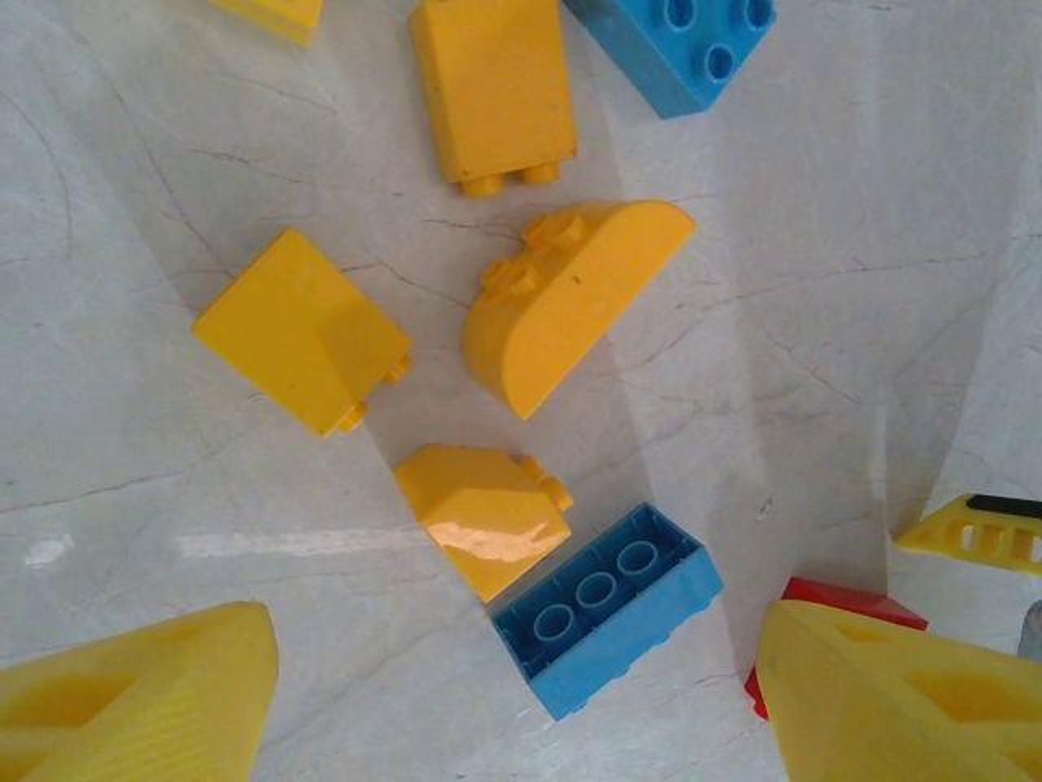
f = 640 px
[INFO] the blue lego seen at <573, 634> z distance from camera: 18.6 centimetres.
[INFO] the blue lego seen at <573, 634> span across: 3.5 centimetres.
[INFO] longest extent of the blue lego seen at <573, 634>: 6.3 centimetres.
